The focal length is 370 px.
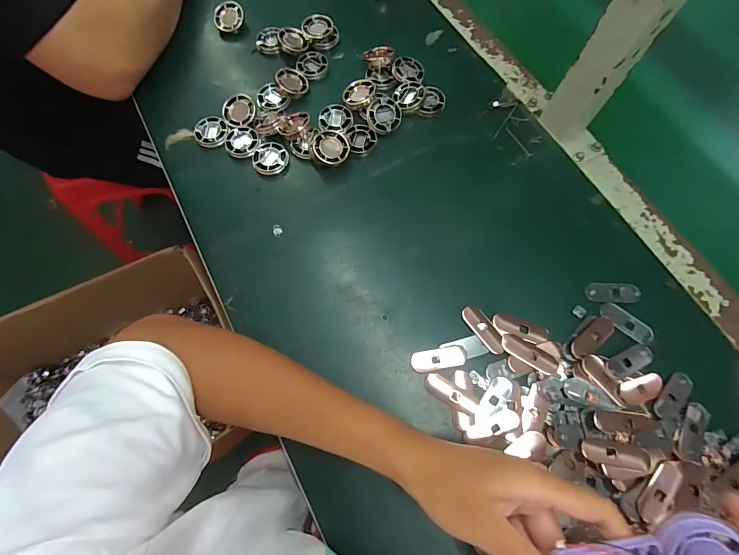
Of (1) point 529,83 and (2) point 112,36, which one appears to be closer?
(2) point 112,36

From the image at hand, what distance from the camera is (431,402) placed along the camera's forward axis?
0.33 meters

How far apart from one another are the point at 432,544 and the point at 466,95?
460mm

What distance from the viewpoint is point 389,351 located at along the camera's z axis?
13.74 inches

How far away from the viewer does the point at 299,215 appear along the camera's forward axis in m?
0.39

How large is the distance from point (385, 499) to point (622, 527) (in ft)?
0.56

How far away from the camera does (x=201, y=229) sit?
14.78 inches

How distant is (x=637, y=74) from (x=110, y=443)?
68.0cm

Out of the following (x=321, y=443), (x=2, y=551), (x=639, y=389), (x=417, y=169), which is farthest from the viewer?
(x=417, y=169)

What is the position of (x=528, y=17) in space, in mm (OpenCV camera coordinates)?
(238, -391, 568)

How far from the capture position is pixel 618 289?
0.36 meters

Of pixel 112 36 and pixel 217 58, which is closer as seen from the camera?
pixel 112 36

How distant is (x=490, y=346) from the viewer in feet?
1.13

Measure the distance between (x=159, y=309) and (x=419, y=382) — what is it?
3.003 ft

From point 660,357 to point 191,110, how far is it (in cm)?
56.9

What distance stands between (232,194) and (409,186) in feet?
0.63

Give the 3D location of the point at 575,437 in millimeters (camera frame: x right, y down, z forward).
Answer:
(170, 133, 315)

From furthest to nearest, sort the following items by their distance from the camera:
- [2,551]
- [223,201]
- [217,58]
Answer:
[217,58], [223,201], [2,551]

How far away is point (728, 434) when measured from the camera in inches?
12.78

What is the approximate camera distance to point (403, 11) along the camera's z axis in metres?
0.50

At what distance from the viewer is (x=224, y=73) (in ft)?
1.55

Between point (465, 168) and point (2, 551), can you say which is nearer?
point (2, 551)

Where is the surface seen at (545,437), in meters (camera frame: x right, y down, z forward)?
(0.148, 0.135, 0.320)
